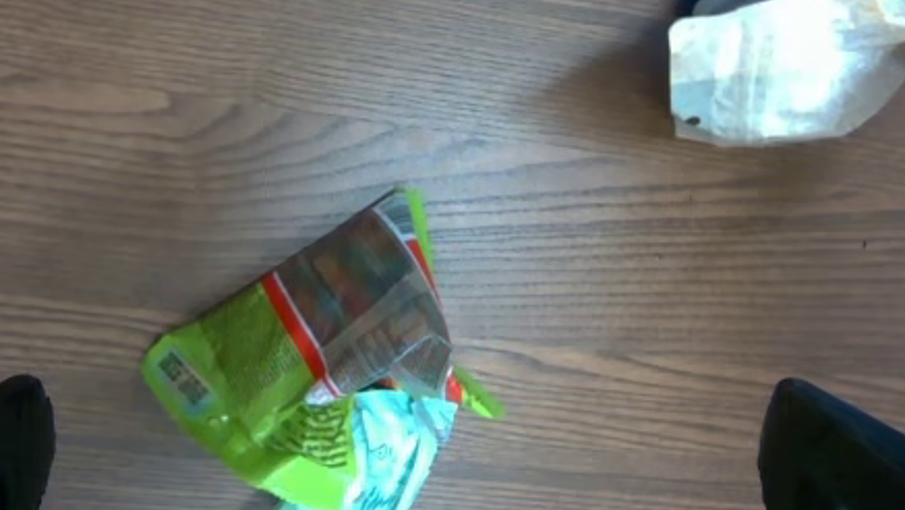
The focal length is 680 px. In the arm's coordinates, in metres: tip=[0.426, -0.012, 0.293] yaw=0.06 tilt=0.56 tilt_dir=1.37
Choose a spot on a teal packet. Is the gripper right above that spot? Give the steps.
Teal packet: pixel (400, 421)
Going straight down, the gripper lands at: (313, 283)
Gap right in the picture ≈ 0.045 m
Gap up in the picture ≈ -0.069 m
Picture right, in the arm's axes = (cos(yaw), sin(yaw)) = (cos(0.06), sin(0.06)) = (0.998, 0.060)
Picture up, in the arm's axes = (-sin(yaw), cos(yaw)) = (-0.060, 0.998)
Move = gap right × picture right + gap up × picture up = 0.045 × (0.998, 0.060) + (-0.069) × (-0.060, 0.998) = (0.049, -0.066) m
New position = tip + move = (0.426, -0.012) + (0.049, -0.066) = (0.475, -0.078) m
Distance to move = √(0.049² + (-0.066)²) = 0.082 m
Lined up (within 0.02 m)? 0.082 ≥ 0.02, so no
